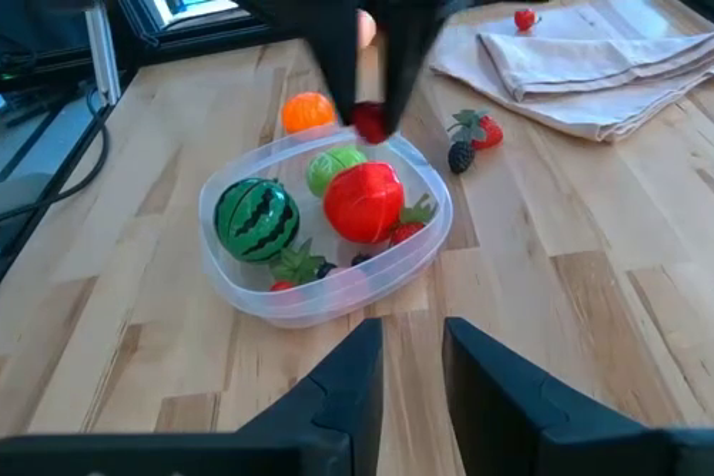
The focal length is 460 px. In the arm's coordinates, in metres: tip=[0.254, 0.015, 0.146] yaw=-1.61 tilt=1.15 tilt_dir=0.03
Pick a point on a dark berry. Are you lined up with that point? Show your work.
Dark berry: pixel (462, 151)
Going straight down, the gripper lands: below the image
Error right in the image ≈ 0.040 m
Error up in the image ≈ 0.272 m
Image right, in the arm's axes = (cos(yaw), sin(yaw)) = (cos(-1.61), sin(-1.61)) = (-0.039, -0.999)
Image up, in the arm's axes = (-sin(yaw), cos(yaw)) = (0.999, -0.039)
Move = error right × image right + error up × image up = 0.040 × (-0.039, -0.999) + 0.272 × (0.999, -0.039) = (0.270, -0.051) m
New position = tip + move = (0.254, 0.015) + (0.270, -0.051) = (0.524, -0.036) m
Distance to move = √(0.270² + (-0.051)²) = 0.275 m
Lined up (within 0.02 m)? 0.275 ≥ 0.02, so no
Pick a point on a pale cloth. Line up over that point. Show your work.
Pale cloth: pixel (589, 86)
Going straight down, the gripper lands: below the image
Error right in the image ≈ 0.173 m
Error up in the image ≈ 0.366 m
Image right, in the arm's axes = (cos(yaw), sin(yaw)) = (cos(-1.61), sin(-1.61)) = (-0.039, -0.999)
Image up, in the arm's axes = (-sin(yaw), cos(yaw)) = (0.999, -0.039)
Move = error right × image right + error up × image up = 0.173 × (-0.039, -0.999) + 0.366 × (0.999, -0.039) = (0.359, -0.187) m
New position = tip + move = (0.254, 0.015) + (0.359, -0.187) = (0.613, -0.172) m
Distance to move = √(0.359² + (-0.187)²) = 0.405 m
Lined up already (within 0.02 m)? 0.405 ≥ 0.02, so no
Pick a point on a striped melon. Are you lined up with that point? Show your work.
Striped melon: pixel (257, 214)
Going straight down, the gripper lands: below the image
Error right in the image ≈ -0.105 m
Error up in the image ≈ 0.171 m
Image right, in the arm's axes = (cos(yaw), sin(yaw)) = (cos(-1.61), sin(-1.61)) = (-0.039, -0.999)
Image up, in the arm's axes = (-sin(yaw), cos(yaw)) = (0.999, -0.039)
Move = error right × image right + error up × image up = -0.105 × (-0.039, -0.999) + 0.171 × (0.999, -0.039) = (0.175, 0.098) m
New position = tip + move = (0.254, 0.015) + (0.175, 0.098) = (0.429, 0.113) m
Distance to move = √(0.175² + 0.098²) = 0.201 m
Lined up (within 0.02 m)? 0.201 ≥ 0.02, so no
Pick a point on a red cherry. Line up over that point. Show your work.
Red cherry: pixel (368, 109)
Going straight down, the gripper lands: below the image
Error right in the image ≈ -0.021 m
Error up in the image ≈ 0.176 m
Image right, in the arm's axes = (cos(yaw), sin(yaw)) = (cos(-1.61), sin(-1.61)) = (-0.039, -0.999)
Image up, in the arm's axes = (-sin(yaw), cos(yaw)) = (0.999, -0.039)
Move = error right × image right + error up × image up = -0.021 × (-0.039, -0.999) + 0.176 × (0.999, -0.039) = (0.177, 0.014) m
New position = tip + move = (0.254, 0.015) + (0.177, 0.014) = (0.431, 0.029) m
Distance to move = √(0.177² + 0.014²) = 0.178 m
Lined up already (within 0.02 m)? 0.178 ≥ 0.02, so no
